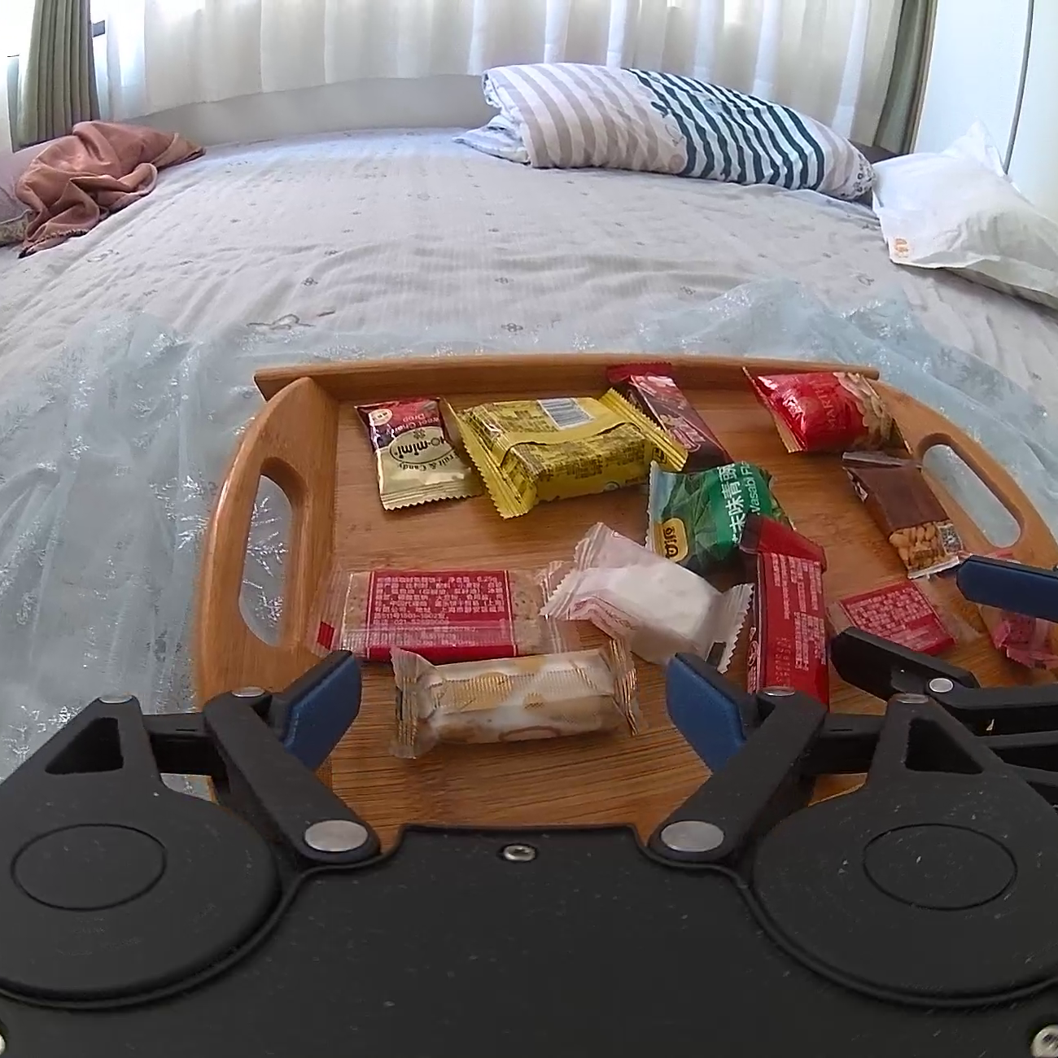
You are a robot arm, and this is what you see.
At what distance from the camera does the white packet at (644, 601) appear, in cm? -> The camera is 18.6 cm from the white packet at (644, 601).
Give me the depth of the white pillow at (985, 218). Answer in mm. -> It's 680 mm away.
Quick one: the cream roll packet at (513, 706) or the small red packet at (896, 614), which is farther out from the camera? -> It would be the small red packet.
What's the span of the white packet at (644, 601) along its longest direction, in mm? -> Estimated 54 mm.
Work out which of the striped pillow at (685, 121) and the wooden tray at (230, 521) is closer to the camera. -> the wooden tray
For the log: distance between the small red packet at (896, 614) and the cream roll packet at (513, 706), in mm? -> About 155 mm apart.
